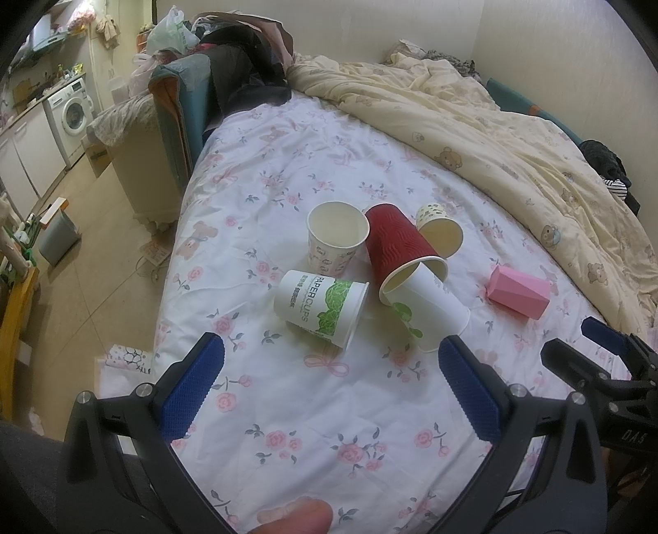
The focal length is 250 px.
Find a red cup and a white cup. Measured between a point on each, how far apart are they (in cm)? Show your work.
Red cup: pixel (396, 245), depth ≈ 27.6 cm
White cup: pixel (339, 229), depth ≈ 27.7 cm
Offset across the image ≈ 6.6 cm
Depth offset = 27.7 − 27.6 = 0.1 cm
Total distance = √(offset across the image² + depth offset²) = √(6.6² + 0.1²) = 6.6 cm
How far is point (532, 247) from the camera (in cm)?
39.5
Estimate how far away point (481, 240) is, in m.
0.406
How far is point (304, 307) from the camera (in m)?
0.234
